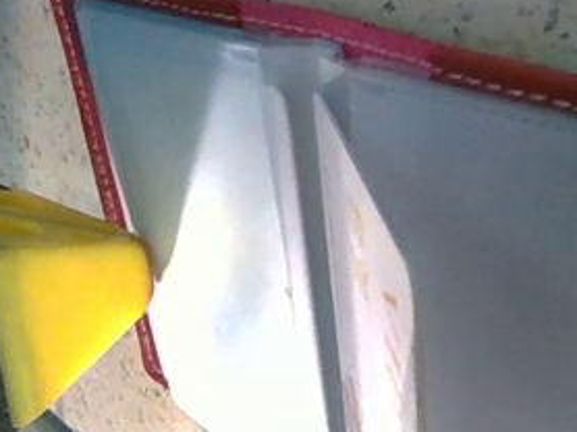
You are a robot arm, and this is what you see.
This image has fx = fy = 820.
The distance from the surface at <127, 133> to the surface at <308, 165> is 53 mm.
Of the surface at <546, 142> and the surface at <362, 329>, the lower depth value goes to the surface at <546, 142>.
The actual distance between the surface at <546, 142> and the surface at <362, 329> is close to 45 mm.
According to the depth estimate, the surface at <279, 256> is 137 mm from the camera.
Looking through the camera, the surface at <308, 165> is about 124 mm away.
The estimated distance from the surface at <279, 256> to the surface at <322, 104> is 31 mm.
